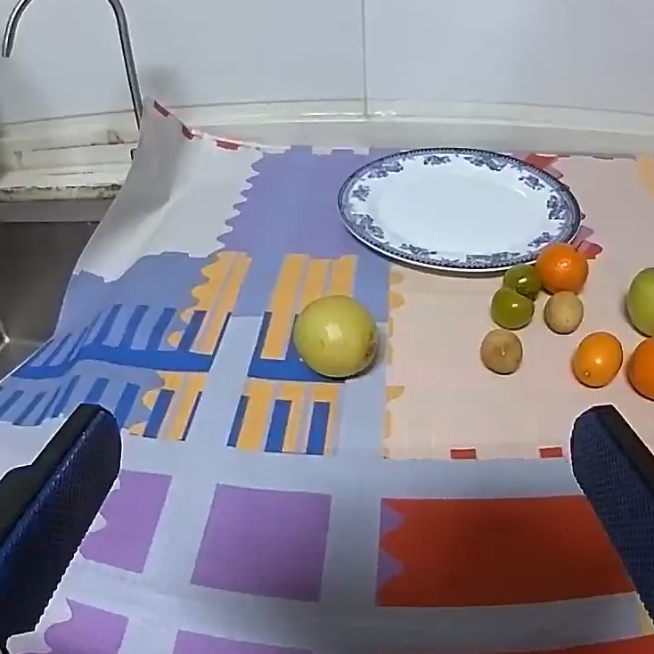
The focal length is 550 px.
I need to know which of the blue-rimmed white plate and the yellow-green fruit near (334, 333) is farther from the camera.
the blue-rimmed white plate
Let's figure out how wide the yellow-green fruit near (334, 333) is.
5.1 centimetres
